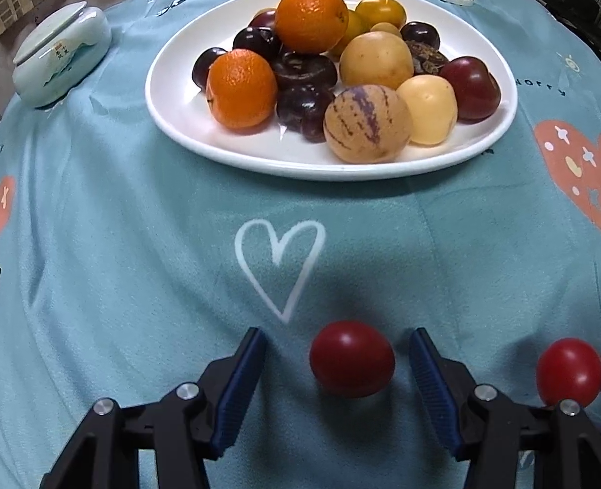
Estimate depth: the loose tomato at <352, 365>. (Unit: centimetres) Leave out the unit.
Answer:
9.9
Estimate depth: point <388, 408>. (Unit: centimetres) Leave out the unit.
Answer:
11.1
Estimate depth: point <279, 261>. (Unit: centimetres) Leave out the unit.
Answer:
13.7
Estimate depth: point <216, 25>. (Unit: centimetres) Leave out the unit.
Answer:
20.4
